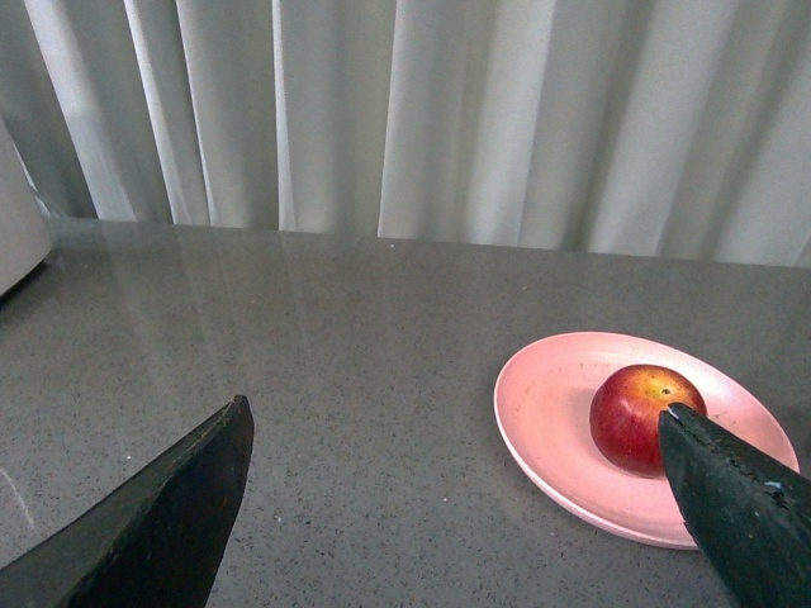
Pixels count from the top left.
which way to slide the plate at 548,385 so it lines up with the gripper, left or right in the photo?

Left

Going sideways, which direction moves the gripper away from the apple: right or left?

Left

